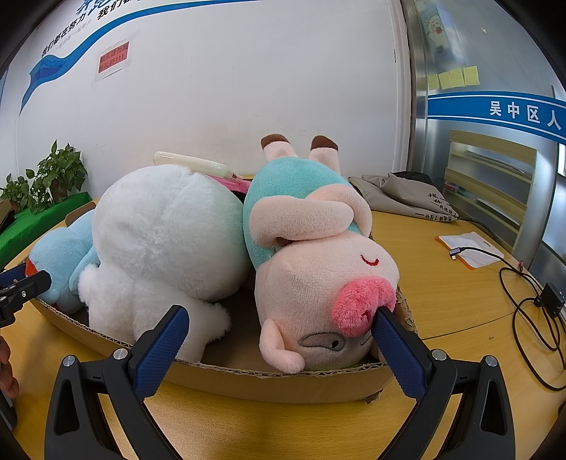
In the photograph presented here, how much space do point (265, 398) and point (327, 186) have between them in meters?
0.15

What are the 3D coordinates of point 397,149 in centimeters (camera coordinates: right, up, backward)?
(51.2, 41.6, -78.5)

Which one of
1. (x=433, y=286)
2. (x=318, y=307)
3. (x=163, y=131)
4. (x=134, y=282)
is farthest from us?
(x=163, y=131)

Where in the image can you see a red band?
[30,268]

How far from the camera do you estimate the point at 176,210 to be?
0.435ft

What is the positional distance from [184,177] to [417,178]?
79.2cm

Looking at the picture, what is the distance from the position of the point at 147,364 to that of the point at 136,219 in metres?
0.10

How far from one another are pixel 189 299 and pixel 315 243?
98mm

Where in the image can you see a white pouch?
(474,258)

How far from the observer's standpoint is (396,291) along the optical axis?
0.420ft

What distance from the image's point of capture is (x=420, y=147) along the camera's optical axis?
2.411ft

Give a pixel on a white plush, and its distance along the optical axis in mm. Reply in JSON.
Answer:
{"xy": [166, 244], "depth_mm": 125}

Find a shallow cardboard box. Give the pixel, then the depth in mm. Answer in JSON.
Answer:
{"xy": [283, 384], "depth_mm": 96}

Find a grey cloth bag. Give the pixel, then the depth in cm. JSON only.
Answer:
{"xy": [407, 195], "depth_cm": 51.4}

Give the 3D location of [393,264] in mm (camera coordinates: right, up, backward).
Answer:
(68, -12, -119)

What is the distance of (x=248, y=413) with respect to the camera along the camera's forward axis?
0.12 meters

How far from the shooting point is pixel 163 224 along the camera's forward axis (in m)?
0.13

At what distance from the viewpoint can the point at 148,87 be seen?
0.66 meters

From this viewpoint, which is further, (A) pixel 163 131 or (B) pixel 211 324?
(A) pixel 163 131

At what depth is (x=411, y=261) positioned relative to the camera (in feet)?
1.01

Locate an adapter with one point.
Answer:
(548, 301)

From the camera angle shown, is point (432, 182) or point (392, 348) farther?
point (432, 182)

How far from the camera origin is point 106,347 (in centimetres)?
10.1
